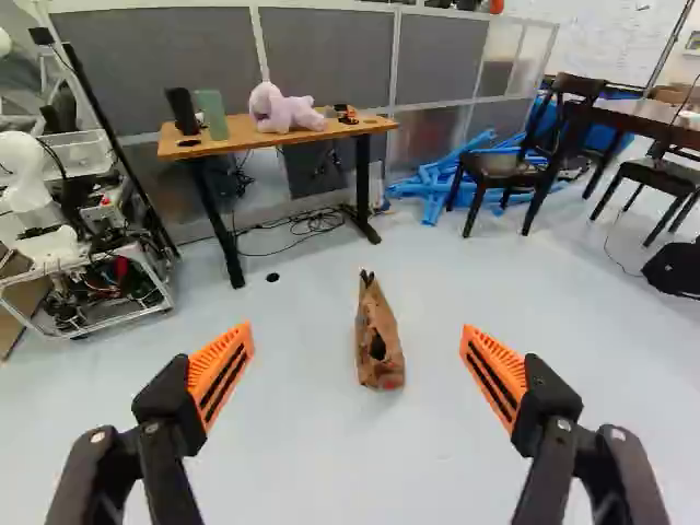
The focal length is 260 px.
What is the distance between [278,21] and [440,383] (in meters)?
1.925

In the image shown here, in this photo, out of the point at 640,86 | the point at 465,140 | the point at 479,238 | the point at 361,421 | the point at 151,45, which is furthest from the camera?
the point at 640,86

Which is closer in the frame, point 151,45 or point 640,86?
point 151,45

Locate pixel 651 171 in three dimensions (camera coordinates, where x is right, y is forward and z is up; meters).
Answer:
(1.906, 1.640, 0.659)

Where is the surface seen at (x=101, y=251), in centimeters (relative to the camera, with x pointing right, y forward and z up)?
(-100.0, 100.1, 8.2)

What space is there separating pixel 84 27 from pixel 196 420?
6.041 ft

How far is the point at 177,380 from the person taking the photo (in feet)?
0.394

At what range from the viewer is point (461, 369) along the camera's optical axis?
1072mm

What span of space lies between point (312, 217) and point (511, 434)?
6.617ft

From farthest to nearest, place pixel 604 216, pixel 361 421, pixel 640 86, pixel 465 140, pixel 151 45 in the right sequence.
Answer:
pixel 640 86, pixel 465 140, pixel 604 216, pixel 151 45, pixel 361 421

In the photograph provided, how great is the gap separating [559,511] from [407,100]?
7.694ft

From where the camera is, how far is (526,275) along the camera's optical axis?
1.504 m

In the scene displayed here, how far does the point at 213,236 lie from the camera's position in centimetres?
182.4

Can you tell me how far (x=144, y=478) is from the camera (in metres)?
0.086

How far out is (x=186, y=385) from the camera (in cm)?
12.0

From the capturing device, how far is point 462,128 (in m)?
2.351

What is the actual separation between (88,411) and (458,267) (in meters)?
1.796

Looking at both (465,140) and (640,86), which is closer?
(465,140)

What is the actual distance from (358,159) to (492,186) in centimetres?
81.3

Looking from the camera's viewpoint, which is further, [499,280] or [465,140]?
[465,140]

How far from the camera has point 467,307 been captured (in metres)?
1.317

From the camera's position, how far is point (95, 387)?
39.59 inches

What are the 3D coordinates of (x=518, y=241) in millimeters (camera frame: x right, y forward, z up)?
(1083, 1769, 211)
